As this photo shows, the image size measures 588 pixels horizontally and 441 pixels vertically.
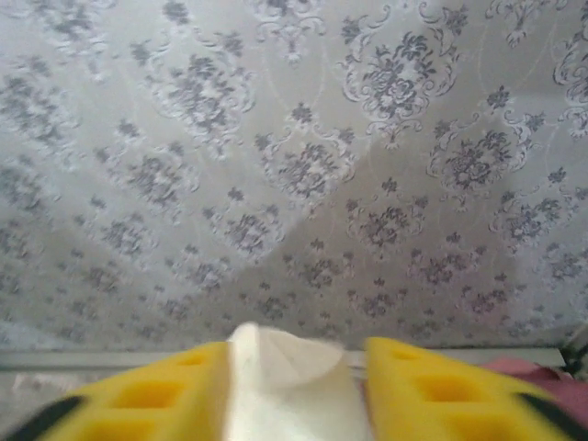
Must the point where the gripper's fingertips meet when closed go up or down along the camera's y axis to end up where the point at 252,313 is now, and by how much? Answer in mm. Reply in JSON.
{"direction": "down", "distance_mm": 72}

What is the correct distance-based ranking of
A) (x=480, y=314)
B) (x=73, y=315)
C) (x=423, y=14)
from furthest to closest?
(x=73, y=315) > (x=480, y=314) > (x=423, y=14)

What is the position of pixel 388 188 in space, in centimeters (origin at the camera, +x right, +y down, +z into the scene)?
(6.8, -2.4, 26.4)

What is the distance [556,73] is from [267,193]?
0.192 meters

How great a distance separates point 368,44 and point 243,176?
0.400 feet

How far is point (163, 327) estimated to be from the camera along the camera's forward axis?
1.478 feet

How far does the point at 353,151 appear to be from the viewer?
0.241 m

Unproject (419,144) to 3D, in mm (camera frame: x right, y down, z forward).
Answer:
(82, -50, 235)

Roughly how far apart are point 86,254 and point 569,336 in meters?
0.544

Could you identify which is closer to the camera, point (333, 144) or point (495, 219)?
point (333, 144)

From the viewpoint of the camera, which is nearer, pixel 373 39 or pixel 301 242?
pixel 373 39

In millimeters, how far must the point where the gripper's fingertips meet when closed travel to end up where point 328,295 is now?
289

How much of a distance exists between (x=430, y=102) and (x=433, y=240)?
133 mm

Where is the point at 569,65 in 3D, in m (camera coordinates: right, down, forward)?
(0.148, -0.084, 0.193)

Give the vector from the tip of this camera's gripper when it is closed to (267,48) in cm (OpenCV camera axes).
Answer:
(-1.6, -12.9, 10.0)

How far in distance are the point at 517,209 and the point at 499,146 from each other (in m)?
0.068

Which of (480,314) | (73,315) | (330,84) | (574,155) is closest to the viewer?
(330,84)

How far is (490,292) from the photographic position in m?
0.361

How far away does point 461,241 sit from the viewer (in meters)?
0.305

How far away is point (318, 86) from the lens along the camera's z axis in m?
0.208

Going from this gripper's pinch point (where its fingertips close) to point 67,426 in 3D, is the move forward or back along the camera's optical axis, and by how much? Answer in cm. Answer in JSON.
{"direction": "back", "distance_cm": 3.6}

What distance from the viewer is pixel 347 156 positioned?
24.4 cm

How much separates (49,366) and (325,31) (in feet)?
1.865

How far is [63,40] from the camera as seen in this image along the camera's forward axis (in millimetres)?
194

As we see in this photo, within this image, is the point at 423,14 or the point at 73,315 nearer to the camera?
the point at 423,14

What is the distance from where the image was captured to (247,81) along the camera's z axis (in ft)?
0.681

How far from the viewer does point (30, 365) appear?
0.504 metres
